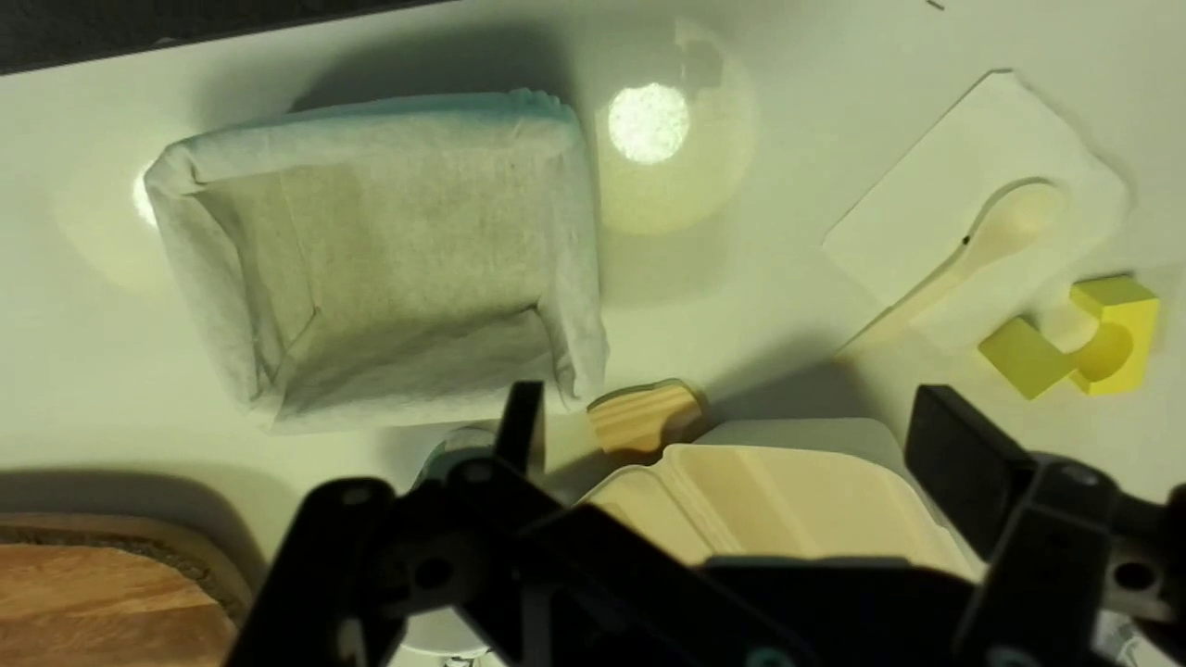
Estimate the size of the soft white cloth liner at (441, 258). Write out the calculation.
Actual size: about 15.9 cm
Endpoints: (178, 280), (594, 246)
Size in the image = sqrt((594 - 178)^2 + (280 - 246)^2) = 417 px
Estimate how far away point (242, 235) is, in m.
0.276
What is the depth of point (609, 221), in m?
0.366
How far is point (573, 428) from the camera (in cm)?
44.0
